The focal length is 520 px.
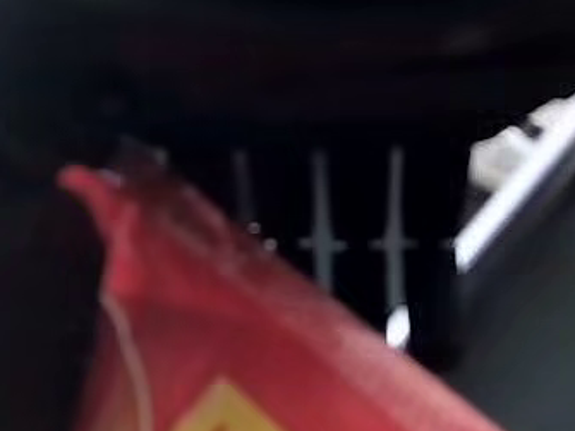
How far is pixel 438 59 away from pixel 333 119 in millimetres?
16

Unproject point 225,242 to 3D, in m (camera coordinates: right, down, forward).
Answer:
(-0.010, 0.005, 0.084)

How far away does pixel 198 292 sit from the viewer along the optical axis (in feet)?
0.263

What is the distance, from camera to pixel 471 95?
0.213ft

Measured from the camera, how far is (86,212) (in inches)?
3.10

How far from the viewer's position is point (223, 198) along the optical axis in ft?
0.359

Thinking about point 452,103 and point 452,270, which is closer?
point 452,103

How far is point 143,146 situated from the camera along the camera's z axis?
0.086 meters

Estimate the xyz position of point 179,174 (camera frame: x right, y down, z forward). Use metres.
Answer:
(-0.019, -0.007, 0.098)

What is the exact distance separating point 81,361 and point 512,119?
0.072m

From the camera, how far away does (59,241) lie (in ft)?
0.246

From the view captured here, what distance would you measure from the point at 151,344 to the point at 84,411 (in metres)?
0.015

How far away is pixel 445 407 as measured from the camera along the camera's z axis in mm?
82

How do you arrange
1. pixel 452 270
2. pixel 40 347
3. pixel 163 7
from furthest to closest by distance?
pixel 452 270, pixel 40 347, pixel 163 7

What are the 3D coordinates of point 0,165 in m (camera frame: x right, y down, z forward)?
(-0.036, -0.006, 0.070)

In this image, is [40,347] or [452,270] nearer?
[40,347]

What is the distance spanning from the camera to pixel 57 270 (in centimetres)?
7.5

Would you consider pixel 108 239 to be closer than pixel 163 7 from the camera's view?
No

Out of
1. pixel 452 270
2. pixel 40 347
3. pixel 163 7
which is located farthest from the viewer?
pixel 452 270

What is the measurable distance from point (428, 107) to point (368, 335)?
3.8 cm

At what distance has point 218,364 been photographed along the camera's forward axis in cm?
7.7
